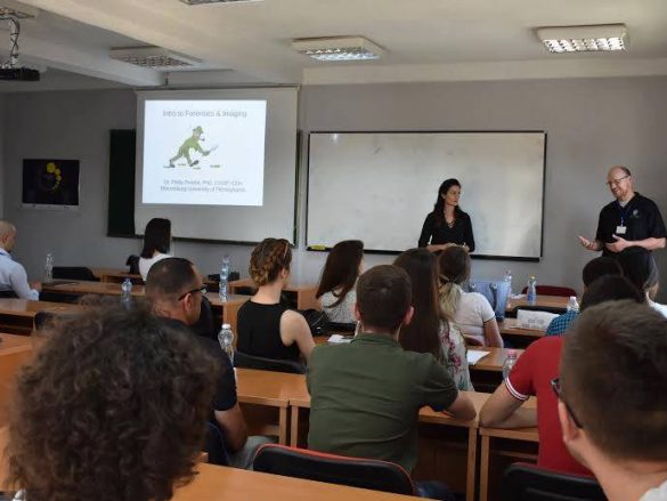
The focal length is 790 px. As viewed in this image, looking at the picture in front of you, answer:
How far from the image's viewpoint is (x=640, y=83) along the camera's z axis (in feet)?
24.4

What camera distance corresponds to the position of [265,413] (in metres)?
3.50

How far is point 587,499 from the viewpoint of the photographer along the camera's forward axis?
1.98 meters

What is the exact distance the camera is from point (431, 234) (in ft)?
25.4

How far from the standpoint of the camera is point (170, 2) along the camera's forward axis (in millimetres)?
5990

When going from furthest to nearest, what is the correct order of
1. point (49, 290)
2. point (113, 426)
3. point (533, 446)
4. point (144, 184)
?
point (144, 184), point (49, 290), point (533, 446), point (113, 426)

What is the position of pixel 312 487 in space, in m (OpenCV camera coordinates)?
(-0.05, 0.61, 2.05)

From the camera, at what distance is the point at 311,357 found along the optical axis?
8.48ft

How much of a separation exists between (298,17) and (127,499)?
18.8ft

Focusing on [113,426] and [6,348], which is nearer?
[113,426]

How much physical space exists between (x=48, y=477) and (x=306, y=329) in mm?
2641

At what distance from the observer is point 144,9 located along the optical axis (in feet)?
20.2

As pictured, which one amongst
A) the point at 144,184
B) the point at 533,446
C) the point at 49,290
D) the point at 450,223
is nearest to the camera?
the point at 533,446

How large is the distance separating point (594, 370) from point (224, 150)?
26.2 feet

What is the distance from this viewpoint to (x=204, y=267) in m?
9.37

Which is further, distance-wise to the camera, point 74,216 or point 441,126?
point 74,216

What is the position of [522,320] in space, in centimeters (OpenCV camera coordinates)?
(117, 43, 487)

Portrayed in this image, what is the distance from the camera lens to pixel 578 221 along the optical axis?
771 cm

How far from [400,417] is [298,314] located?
51.9 inches

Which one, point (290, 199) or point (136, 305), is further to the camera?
point (290, 199)

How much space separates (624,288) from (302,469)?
3.94 ft

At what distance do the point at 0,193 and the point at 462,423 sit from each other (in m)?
9.26

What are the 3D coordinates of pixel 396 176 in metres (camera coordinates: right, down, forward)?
(0.67, -0.79, 8.40)
